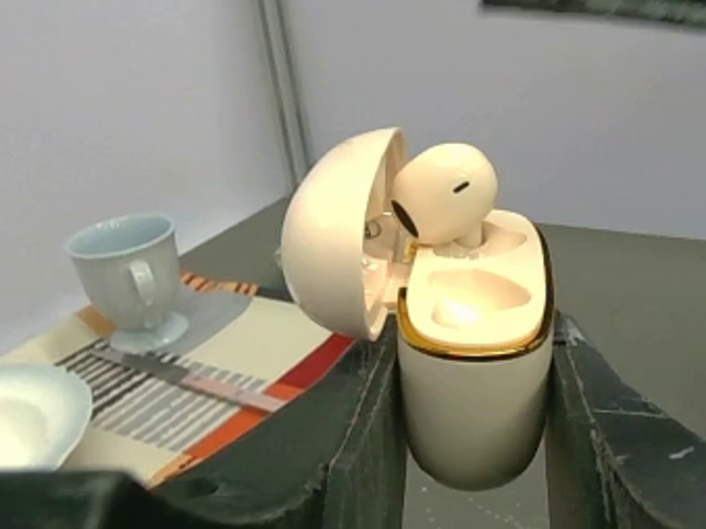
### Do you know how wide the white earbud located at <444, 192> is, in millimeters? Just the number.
17

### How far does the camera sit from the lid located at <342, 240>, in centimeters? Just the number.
11.3

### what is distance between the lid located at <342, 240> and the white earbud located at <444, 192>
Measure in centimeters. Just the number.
2.5

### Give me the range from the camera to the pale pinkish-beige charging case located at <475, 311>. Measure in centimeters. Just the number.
11.9

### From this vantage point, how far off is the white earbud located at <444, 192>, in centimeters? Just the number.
13.2

